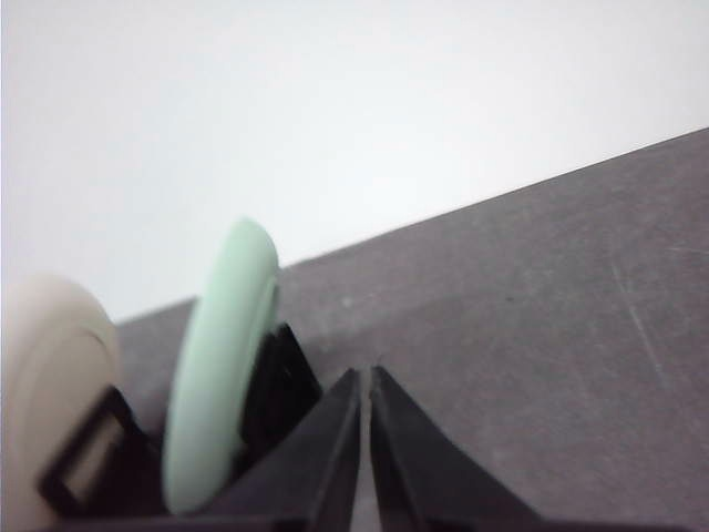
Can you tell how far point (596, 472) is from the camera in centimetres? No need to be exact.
28
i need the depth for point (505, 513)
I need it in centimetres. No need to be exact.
7
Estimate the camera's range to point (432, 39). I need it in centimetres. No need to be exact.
65
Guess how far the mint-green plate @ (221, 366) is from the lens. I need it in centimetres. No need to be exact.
27
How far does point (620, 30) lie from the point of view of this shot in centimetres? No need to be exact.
63
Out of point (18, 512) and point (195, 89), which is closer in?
point (18, 512)
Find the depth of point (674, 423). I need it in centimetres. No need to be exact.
29
